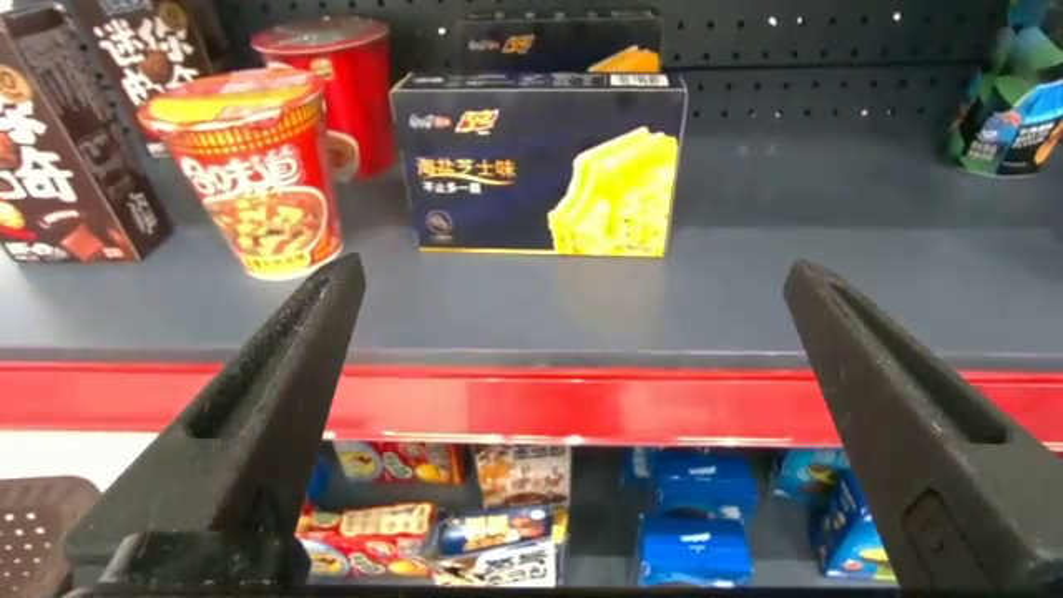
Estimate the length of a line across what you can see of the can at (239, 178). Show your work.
Actual size: about 11.6 cm
Endpoints: (227, 74), (251, 275)
Size in the image = sqrt((251 - 227)^2 + (275 - 74)^2) = 202 px
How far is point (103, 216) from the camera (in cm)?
33.2
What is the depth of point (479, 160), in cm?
30.6
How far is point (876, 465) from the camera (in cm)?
9.2
